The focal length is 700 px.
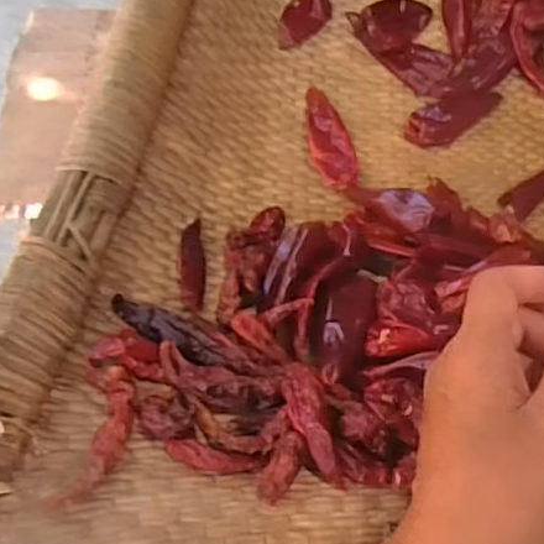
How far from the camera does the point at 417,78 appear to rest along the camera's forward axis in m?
0.532

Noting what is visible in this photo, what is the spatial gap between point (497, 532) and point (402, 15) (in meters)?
0.437

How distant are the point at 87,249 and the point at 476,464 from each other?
22.3 centimetres

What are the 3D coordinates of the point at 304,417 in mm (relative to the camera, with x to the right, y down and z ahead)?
(16, 68, 334)

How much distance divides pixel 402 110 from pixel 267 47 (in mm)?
114

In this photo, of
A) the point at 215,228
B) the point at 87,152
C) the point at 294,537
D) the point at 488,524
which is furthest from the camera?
the point at 215,228

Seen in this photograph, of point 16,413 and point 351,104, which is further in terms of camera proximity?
point 351,104

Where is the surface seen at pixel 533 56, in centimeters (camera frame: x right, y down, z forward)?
(20.5, -16.9, 53.2)

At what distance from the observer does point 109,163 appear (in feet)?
1.295

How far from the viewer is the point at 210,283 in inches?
16.40

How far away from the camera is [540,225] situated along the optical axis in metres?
0.463

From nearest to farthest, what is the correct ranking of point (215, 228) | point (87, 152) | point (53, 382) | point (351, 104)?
point (53, 382), point (87, 152), point (215, 228), point (351, 104)

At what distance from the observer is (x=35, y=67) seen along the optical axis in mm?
556

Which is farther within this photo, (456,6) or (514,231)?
(456,6)

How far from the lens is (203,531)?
11.89 inches

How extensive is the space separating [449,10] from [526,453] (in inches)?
16.97

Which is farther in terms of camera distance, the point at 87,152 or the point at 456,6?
the point at 456,6

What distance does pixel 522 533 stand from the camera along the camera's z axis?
0.238 meters

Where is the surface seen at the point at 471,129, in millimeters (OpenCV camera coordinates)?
(149, -106, 511)

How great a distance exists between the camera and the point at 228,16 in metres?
0.514

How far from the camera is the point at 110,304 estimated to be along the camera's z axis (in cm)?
37.6

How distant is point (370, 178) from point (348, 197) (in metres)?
0.027

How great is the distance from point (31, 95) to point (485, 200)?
342mm
